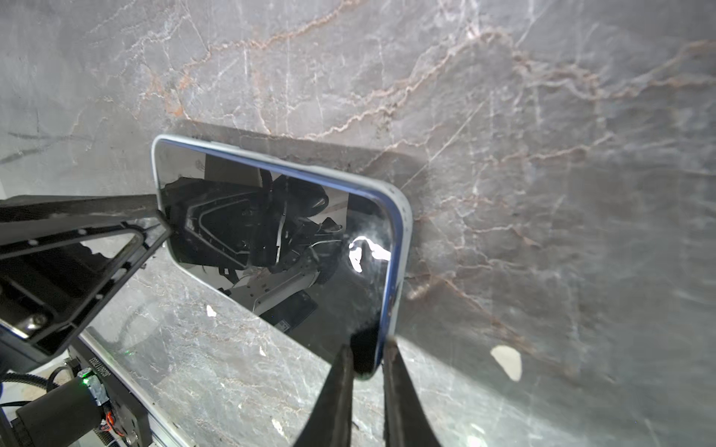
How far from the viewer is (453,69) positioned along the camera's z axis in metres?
0.08

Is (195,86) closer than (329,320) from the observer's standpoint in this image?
No

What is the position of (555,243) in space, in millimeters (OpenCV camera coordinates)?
(54, 8, 73)

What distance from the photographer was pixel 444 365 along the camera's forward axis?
0.324 ft

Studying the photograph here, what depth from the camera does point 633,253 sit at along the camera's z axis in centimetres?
6.6

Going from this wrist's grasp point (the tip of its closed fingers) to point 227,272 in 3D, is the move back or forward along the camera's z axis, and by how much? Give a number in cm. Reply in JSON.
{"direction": "forward", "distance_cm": 3.8}

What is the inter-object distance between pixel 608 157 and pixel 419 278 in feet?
0.21

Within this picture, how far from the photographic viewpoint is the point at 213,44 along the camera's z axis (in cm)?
11.9

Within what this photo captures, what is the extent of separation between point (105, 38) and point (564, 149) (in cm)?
25.4

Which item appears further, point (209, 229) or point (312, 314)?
point (209, 229)

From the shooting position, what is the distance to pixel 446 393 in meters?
0.10

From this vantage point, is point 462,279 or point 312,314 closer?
point 462,279

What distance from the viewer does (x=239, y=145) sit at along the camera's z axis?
4.91 inches

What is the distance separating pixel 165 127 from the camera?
0.15 metres

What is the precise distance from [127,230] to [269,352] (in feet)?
0.33

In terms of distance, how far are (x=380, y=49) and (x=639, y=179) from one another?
7.9cm

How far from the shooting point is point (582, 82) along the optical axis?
63 mm

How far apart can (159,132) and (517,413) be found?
8.81 inches

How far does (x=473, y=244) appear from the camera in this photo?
84mm

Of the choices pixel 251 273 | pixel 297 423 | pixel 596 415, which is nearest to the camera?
pixel 596 415

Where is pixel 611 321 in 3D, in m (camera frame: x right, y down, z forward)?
(0.069, 0.028, 0.071)

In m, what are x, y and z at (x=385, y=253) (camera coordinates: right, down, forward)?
(0.006, 0.013, 0.087)

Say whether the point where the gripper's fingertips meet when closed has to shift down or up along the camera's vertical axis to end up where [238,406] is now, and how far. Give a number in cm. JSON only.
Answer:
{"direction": "down", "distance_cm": 8.3}

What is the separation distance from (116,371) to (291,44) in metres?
0.42

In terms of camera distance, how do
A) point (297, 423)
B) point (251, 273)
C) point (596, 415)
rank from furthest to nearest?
point (297, 423) > point (251, 273) > point (596, 415)

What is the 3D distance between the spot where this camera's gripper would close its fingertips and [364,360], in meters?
0.005

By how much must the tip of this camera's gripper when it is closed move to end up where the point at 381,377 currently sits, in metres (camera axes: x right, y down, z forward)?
(0.007, 0.019, 0.021)
